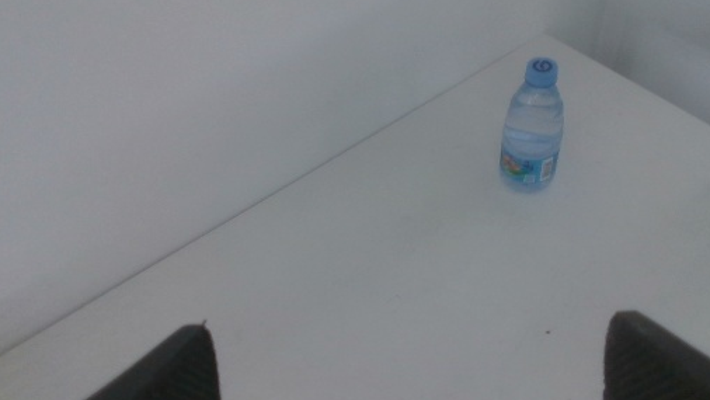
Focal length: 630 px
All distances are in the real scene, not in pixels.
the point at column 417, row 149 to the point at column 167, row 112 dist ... 32.1 centimeters
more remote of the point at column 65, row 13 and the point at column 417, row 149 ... The point at column 417, row 149
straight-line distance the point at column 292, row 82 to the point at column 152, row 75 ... 16.0 centimeters
